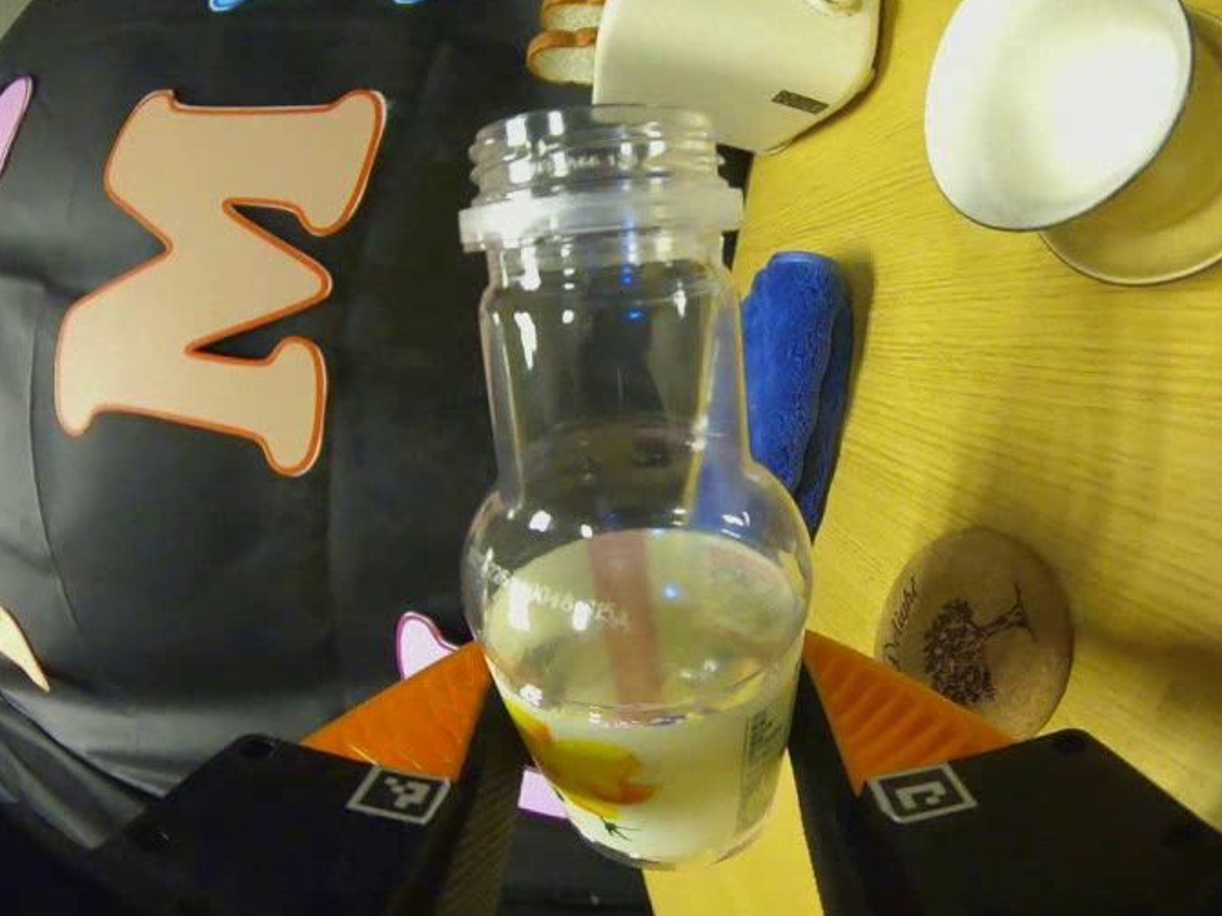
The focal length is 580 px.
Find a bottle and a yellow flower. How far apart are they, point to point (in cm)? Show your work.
Bottle: pixel (640, 565), depth ~ 8.0 cm
Yellow flower: pixel (583, 765), depth ~ 8.6 cm
Difference across the image ~ 5.1 cm
Depth difference = 8.6 - 8.0 = 0.6 cm
Distance = sqrt(difference across the image**2 + depth difference**2) = sqrt(5.1**2 + 0.6**2) = 5.1 cm
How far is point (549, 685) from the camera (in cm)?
8.3
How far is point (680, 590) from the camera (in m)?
0.08
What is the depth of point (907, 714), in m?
0.09
